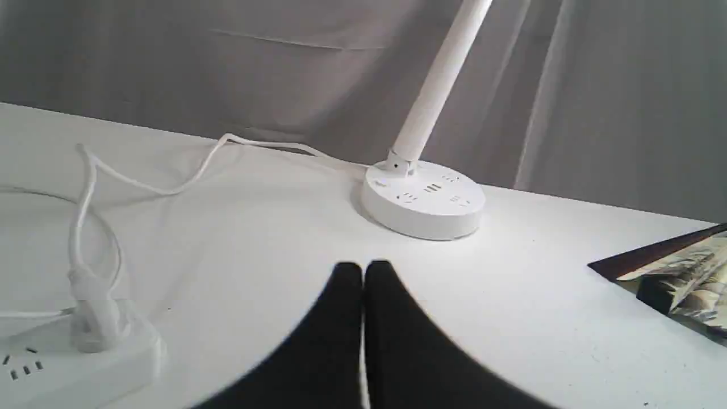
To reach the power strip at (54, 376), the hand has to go left.
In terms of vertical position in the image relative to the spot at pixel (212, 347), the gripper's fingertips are further up.
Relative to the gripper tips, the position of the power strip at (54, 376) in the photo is lower.
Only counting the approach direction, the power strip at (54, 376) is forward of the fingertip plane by 0.135 m.
